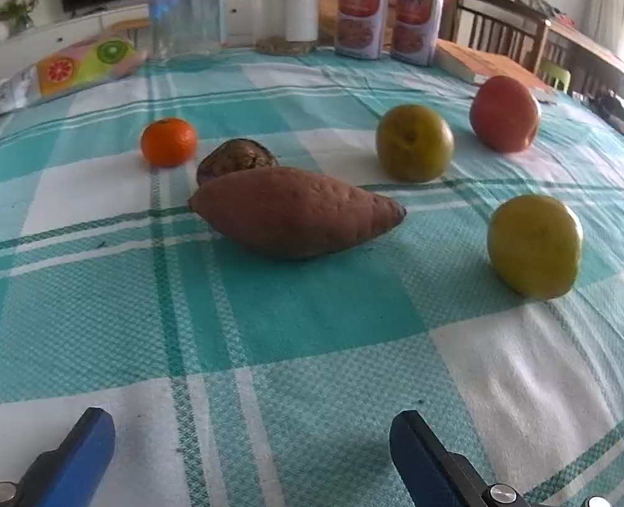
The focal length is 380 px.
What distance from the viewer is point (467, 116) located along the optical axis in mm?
352

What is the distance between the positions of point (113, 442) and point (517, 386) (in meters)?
0.15

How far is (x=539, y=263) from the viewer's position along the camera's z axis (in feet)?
0.49

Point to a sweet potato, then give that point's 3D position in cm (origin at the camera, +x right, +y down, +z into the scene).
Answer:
(294, 212), at (-0.6, -1.6, 15.0)

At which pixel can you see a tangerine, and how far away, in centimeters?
[169, 142], 20.7 centimeters

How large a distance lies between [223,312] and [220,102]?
0.22 meters

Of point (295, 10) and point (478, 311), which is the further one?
point (295, 10)

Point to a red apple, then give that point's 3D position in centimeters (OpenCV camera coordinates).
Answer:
(503, 113), at (15.7, -11.6, 26.7)

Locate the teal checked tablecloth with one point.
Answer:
[254, 333]

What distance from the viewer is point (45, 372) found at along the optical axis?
112 millimetres

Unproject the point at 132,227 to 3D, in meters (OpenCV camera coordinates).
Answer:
(-0.087, -0.015, 0.174)

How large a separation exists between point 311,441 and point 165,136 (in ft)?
0.60

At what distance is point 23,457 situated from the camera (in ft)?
0.28

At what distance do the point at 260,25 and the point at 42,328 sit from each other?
0.44 m

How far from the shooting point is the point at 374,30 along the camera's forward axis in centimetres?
43.1

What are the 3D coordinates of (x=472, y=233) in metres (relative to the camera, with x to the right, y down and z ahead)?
(0.091, -0.013, 0.202)

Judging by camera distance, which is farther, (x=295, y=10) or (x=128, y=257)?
(x=295, y=10)

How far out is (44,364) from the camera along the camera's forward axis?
0.375 ft

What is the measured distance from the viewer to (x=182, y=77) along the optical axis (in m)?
0.35

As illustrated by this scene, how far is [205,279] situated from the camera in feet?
0.51

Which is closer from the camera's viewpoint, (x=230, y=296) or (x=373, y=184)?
(x=230, y=296)

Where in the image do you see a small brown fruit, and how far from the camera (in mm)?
(236, 159), 182 mm
